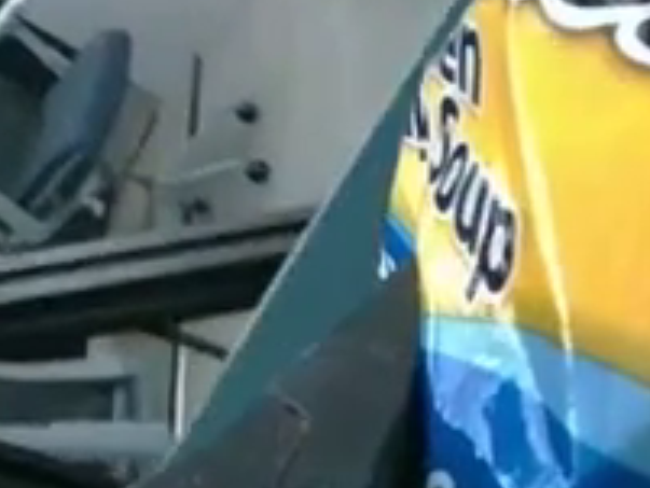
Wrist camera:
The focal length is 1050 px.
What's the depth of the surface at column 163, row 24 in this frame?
3479mm
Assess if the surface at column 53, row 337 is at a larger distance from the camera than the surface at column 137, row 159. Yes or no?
no
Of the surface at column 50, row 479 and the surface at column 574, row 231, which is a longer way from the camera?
the surface at column 50, row 479
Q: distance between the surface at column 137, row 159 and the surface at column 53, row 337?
2957mm
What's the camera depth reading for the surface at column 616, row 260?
71mm
